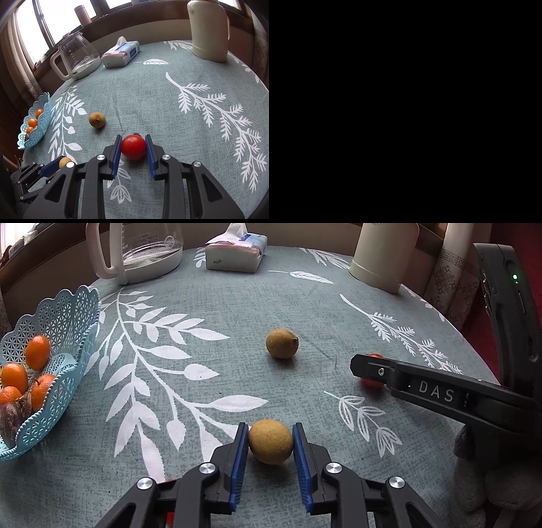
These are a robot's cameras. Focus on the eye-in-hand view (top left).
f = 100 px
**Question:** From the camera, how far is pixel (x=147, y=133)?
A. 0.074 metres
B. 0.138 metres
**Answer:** B

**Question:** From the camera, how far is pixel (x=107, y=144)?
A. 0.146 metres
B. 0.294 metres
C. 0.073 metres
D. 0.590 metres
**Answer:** A

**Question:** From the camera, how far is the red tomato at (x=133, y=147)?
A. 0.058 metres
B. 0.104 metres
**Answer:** B

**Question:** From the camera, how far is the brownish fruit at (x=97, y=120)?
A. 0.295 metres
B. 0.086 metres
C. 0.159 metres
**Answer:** C

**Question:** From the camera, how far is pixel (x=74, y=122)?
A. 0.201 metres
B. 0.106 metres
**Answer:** A

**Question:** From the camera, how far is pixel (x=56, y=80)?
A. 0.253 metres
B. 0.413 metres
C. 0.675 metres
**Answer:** C

